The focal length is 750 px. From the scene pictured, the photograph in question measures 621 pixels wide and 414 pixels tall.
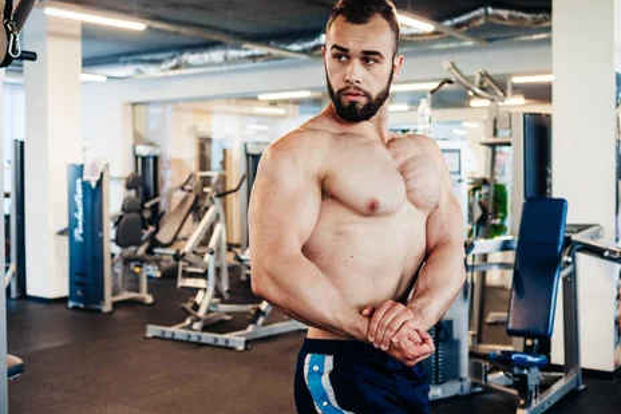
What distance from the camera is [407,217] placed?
1594 mm

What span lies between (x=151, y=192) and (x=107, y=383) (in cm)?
592

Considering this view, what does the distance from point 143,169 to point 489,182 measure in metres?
6.01

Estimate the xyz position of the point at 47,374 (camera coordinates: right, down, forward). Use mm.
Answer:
(-1581, 1005, 4549)

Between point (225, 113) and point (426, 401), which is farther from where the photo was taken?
point (225, 113)

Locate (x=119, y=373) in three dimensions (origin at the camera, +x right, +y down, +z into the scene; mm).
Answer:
(-1155, 1005, 4581)

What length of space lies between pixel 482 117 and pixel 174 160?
4846 mm

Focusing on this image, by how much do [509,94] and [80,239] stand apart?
3834 millimetres

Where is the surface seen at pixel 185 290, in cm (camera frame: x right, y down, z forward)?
(-129, 85, 776)

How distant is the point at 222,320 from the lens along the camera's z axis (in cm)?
611

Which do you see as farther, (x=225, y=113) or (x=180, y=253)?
(x=225, y=113)

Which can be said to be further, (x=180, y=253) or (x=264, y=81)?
(x=264, y=81)

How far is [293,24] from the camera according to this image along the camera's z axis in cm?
834

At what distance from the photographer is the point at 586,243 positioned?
3813mm

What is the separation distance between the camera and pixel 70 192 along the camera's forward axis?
668 centimetres

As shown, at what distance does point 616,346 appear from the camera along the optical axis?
444cm

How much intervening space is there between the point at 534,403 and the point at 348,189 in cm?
253

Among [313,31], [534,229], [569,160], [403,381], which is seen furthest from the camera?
[313,31]

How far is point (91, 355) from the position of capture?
5.01m

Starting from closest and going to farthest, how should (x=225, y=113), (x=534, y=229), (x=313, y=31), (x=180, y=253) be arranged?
(x=534, y=229) < (x=180, y=253) < (x=313, y=31) < (x=225, y=113)

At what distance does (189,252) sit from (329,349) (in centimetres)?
447

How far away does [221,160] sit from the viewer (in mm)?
10240

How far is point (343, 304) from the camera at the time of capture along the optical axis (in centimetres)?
141
